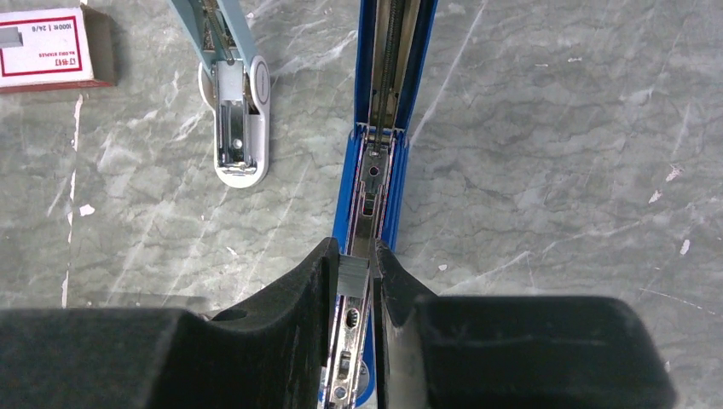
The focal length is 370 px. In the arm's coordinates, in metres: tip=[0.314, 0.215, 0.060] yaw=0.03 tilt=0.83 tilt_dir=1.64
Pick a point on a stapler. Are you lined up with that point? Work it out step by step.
Stapler: at (234, 83)
Spot straight below the gripper: (358, 240)
Offset right in the picture ≈ -0.061 m
Offset up in the picture ≈ 0.076 m
Picture right, in the arm's axes = (cos(yaw), sin(yaw)) = (cos(0.03), sin(0.03)) = (1.000, 0.030)
Picture up, in the arm's axes = (-sin(yaw), cos(yaw)) = (-0.030, 1.000)
Move = offset right × picture right + offset up × picture up = -0.061 × (1.000, 0.030) + 0.076 × (-0.030, 1.000) = (-0.063, 0.074) m
New position = tip + move = (0.314, 0.215) + (-0.063, 0.074) = (0.251, 0.289) m
Length of the move = √((-0.063)² + 0.074²) = 0.097 m
Lined up (within 0.02 m)? 0.097 ≥ 0.02, so no
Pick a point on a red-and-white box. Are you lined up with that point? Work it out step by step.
Red-and-white box: at (56, 53)
Spot straight below the gripper: (358, 240)
Offset right in the picture ≈ -0.153 m
Offset up in the picture ≈ 0.093 m
Picture right, in the arm's axes = (cos(yaw), sin(yaw)) = (cos(0.03), sin(0.03)) = (1.000, 0.030)
Picture up, in the arm's axes = (-sin(yaw), cos(yaw)) = (-0.030, 1.000)
Move = offset right × picture right + offset up × picture up = -0.153 × (1.000, 0.030) + 0.093 × (-0.030, 1.000) = (-0.156, 0.088) m
New position = tip + move = (0.314, 0.215) + (-0.156, 0.088) = (0.158, 0.303) m
Length of the move = √((-0.156)² + 0.088²) = 0.179 m
Lined up (within 0.02 m)? 0.179 ≥ 0.02, so no
